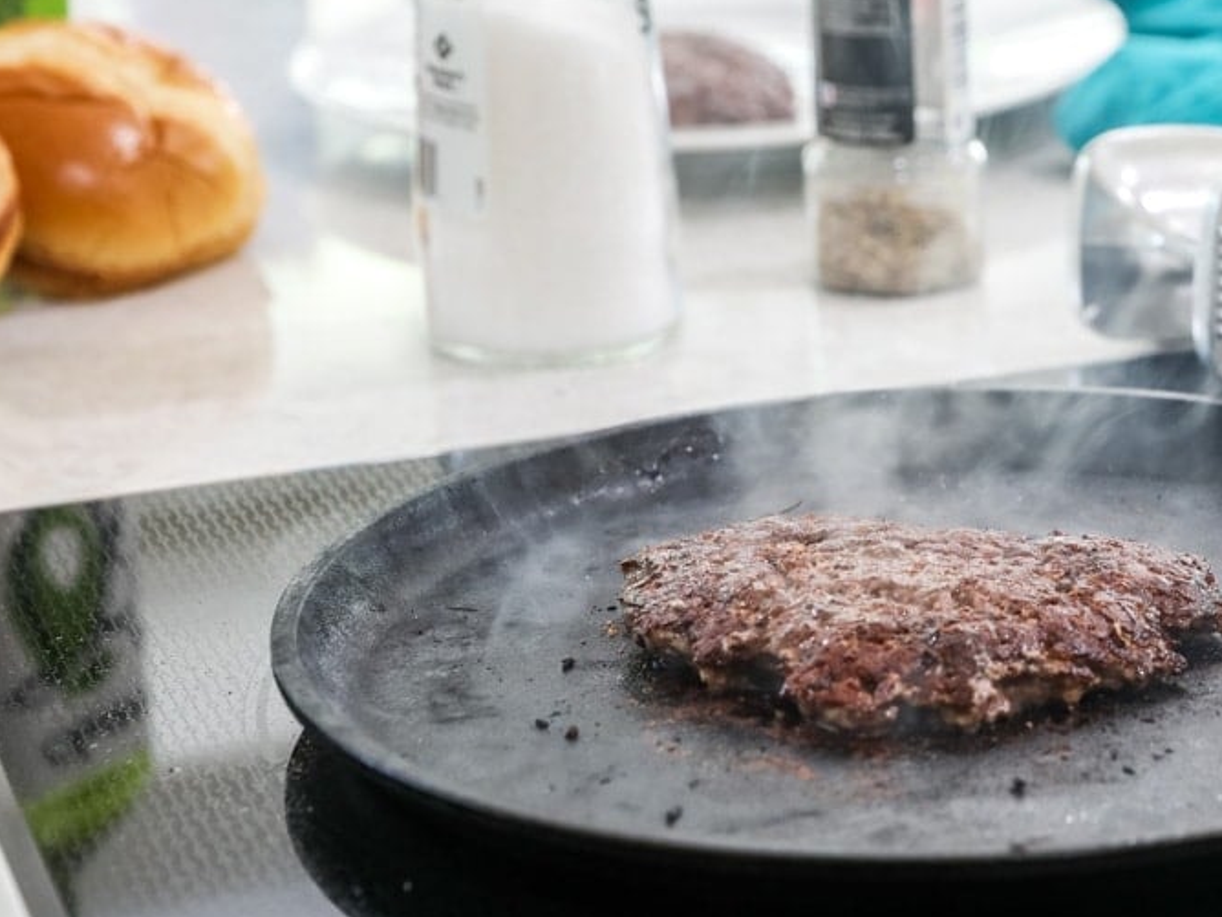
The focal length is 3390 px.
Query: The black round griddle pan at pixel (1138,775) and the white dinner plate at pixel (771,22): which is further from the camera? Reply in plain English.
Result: The white dinner plate is the farther one.
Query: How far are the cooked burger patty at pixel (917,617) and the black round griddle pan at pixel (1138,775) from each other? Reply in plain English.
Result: Around 5.5 cm.
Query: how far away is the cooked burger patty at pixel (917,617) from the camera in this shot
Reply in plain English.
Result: It's roughly 66.5 cm from the lens.
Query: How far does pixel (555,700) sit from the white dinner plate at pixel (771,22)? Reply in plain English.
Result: About 53.3 cm apart.
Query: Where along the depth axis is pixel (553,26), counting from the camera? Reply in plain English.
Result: About 83.3 cm.
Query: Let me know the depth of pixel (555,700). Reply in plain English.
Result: About 67.7 cm from the camera.
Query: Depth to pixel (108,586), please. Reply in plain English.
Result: Close to 74.9 cm.
